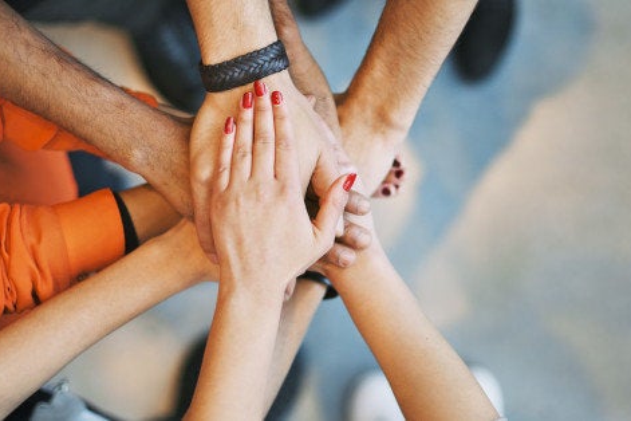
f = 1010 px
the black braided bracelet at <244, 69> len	70 mm
